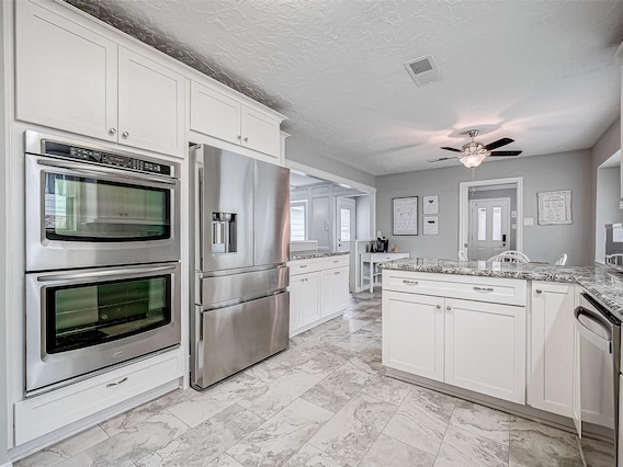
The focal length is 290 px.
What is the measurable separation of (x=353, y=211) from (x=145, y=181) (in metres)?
5.64

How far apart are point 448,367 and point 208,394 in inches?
67.8

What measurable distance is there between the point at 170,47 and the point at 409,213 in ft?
16.0

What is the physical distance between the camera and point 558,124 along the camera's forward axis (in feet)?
10.5

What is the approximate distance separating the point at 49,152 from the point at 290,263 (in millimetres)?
2162

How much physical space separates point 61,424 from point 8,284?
0.80 m

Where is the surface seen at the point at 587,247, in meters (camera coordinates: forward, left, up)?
(4.21, -4.23, -0.21)

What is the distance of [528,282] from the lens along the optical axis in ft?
5.66

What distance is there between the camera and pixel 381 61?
208cm

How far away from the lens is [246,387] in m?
2.18

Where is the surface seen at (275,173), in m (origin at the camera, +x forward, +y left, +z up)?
(2.68, 0.33, 0.56)

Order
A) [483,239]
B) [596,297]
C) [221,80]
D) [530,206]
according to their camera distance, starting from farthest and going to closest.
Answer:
[483,239]
[530,206]
[221,80]
[596,297]

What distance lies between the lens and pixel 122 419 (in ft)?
5.92

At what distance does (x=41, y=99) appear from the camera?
4.91 ft

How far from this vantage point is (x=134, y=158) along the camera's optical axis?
1839 mm

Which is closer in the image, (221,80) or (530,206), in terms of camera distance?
(221,80)

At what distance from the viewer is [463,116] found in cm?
303

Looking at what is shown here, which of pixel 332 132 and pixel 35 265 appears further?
pixel 332 132

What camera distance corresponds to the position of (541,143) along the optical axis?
12.8ft

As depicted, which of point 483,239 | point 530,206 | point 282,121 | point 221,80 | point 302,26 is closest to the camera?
point 302,26

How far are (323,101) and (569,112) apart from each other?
2.58 metres

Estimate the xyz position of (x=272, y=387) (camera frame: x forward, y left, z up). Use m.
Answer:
(2.17, 0.29, -1.17)

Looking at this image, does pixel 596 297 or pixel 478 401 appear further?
pixel 478 401
